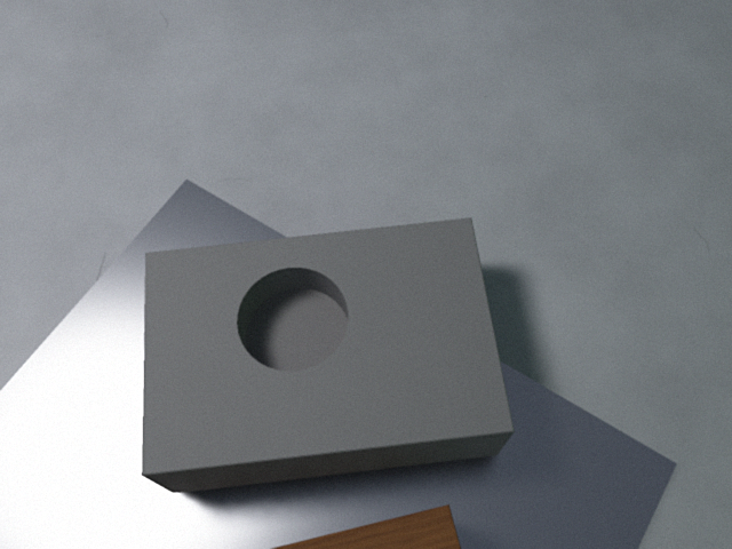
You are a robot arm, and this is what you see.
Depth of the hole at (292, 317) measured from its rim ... 25 millimetres
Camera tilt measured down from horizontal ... 65°
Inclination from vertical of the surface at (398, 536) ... 90°
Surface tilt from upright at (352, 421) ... 90°
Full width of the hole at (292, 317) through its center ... 52 millimetres
